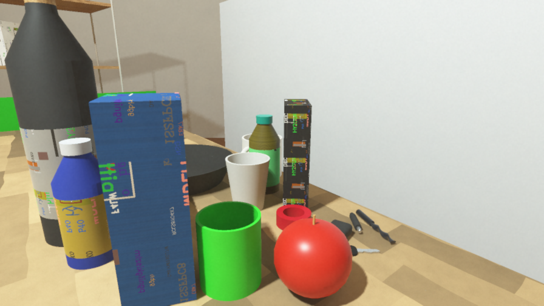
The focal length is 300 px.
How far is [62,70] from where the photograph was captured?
34.9cm

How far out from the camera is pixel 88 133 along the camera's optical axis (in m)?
0.38

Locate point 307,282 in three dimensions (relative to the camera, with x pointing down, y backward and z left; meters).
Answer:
(0.119, -0.280, -0.033)

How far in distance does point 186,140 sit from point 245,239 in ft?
2.37

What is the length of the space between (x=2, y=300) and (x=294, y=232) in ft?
0.99

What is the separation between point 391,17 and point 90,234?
815 millimetres

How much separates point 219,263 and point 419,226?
70.1cm

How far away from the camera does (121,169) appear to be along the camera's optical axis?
25.2 centimetres

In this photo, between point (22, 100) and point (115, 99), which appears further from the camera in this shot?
point (22, 100)

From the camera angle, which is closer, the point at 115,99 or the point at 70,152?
the point at 115,99

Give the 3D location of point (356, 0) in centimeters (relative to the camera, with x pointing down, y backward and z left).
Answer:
(-43.2, -86.7, -24.1)

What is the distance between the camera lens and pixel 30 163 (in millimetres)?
371

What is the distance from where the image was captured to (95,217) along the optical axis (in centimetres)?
34.3

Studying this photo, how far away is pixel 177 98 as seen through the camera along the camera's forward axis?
0.855 feet

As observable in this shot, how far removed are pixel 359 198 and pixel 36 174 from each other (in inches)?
32.94

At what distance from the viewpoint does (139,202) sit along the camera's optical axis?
0.26 m

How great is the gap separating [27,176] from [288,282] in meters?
0.64

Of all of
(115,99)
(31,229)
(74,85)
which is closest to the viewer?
(115,99)

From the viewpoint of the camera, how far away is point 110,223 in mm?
261

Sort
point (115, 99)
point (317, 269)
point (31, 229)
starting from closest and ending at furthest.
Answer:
point (115, 99)
point (317, 269)
point (31, 229)

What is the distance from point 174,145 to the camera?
0.854 feet

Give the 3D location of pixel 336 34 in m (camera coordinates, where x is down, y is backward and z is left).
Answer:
(-0.367, -0.942, -0.200)
